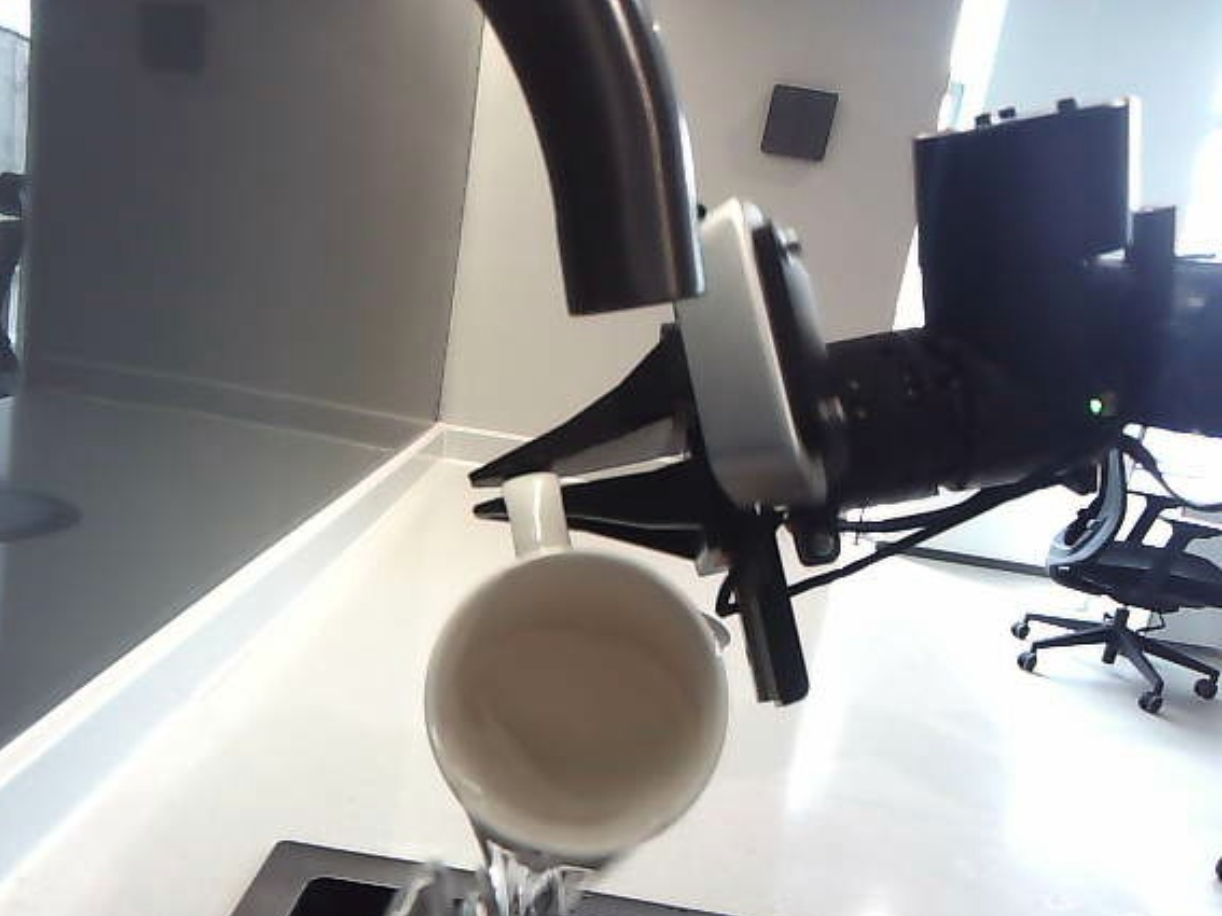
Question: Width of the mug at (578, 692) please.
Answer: roughly 8.7 centimeters

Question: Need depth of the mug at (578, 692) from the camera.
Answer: 29.3 centimeters from the camera.

